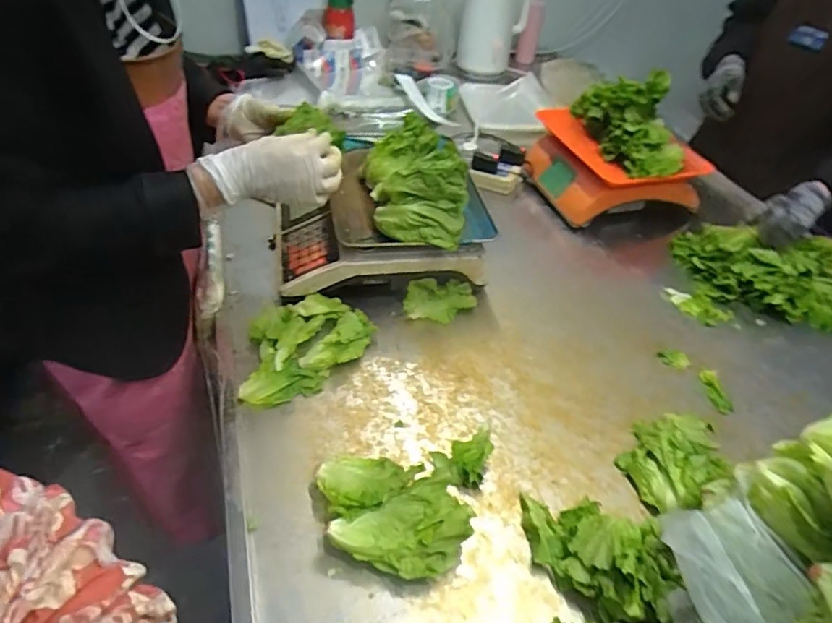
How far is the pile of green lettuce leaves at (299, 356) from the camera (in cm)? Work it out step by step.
Edges: (241, 385), (370, 342)
Physical size ≈ 18.4 cm
Size in pixels = sqrt((370 - 241)^2 + (385 - 342)^2) = 136 px
Focal length ≈ 520 px
Distance from the camera = focal length * physical size / size in pixels = 520 * 18.4 / 136 = 70.4 cm
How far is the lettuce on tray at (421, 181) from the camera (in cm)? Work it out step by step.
Edges: (414, 112), (414, 244)
Physical size ≈ 19.1 cm
Size in pixels = 244 - 112 = 132 px
Distance from the camera = focal length * physical size / size in pixels = 520 * 19.1 / 132 = 75.2 cm
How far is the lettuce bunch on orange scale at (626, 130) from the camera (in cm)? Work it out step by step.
Edges: (570, 106), (681, 169)
Physical size ≈ 22.8 cm
Size in pixels = sqrt((681 - 570)^2 + (169 - 106)^2) = 128 px
Distance from the camera = focal length * physical size / size in pixels = 520 * 22.8 / 128 = 92.6 cm
